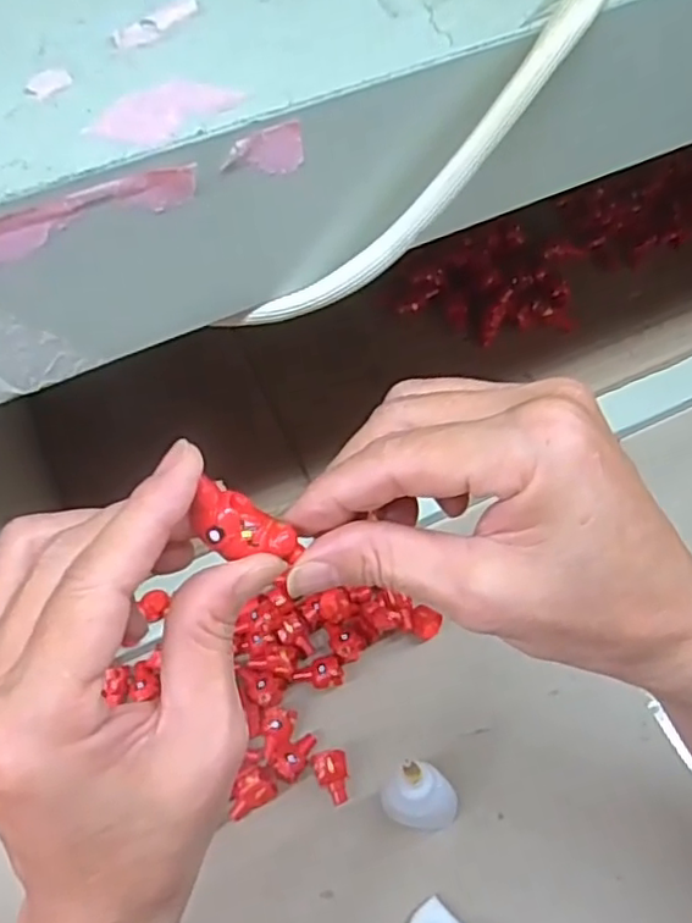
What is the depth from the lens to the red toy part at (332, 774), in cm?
37.4
